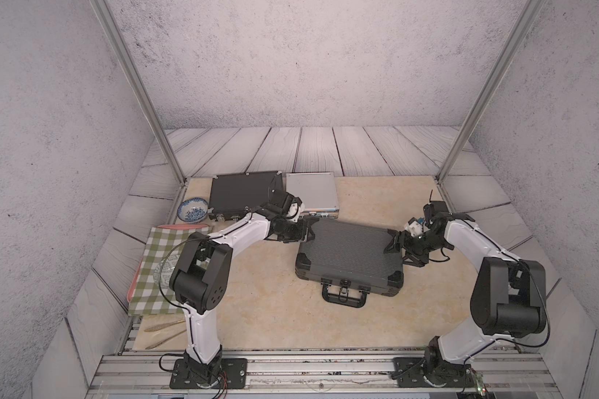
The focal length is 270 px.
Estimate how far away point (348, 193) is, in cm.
117.6
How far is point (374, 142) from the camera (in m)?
1.14
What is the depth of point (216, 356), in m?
0.66
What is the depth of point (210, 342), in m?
0.62
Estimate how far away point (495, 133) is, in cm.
93.8
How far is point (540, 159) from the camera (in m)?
0.76
